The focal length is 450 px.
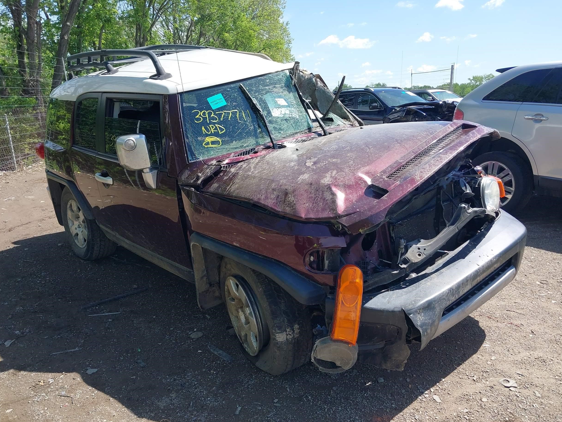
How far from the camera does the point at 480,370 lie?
299 centimetres

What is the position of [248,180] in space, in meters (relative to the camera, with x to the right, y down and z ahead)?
(-0.21, -0.19, 2.87)

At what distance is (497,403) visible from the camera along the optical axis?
2678 millimetres

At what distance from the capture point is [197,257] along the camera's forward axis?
3.25 meters

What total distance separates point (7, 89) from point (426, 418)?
16453 mm

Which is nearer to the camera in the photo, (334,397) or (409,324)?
(409,324)

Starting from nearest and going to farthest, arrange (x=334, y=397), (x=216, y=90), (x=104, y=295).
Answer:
(x=334, y=397)
(x=216, y=90)
(x=104, y=295)

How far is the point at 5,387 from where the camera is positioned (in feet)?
10.5

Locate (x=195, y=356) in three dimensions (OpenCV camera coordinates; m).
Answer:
(-0.64, 1.10, 3.38)

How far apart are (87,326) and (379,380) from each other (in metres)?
2.58

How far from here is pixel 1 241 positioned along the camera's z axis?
6438 millimetres

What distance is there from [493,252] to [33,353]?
140 inches

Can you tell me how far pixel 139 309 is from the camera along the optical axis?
13.8ft

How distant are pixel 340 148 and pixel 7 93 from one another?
15.4 meters

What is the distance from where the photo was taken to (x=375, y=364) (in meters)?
2.59

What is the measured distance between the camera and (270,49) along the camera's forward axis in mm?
39063

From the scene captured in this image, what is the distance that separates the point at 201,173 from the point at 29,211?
20.2 ft

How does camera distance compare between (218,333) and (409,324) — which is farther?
(218,333)

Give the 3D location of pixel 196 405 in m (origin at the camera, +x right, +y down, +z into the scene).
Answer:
(-0.54, 1.24, 2.85)

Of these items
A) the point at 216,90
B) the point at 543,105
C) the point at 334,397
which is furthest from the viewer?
the point at 543,105

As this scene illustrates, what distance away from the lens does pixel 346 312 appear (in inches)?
93.0

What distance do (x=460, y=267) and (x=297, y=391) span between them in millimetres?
1302

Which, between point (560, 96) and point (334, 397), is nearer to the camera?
point (334, 397)
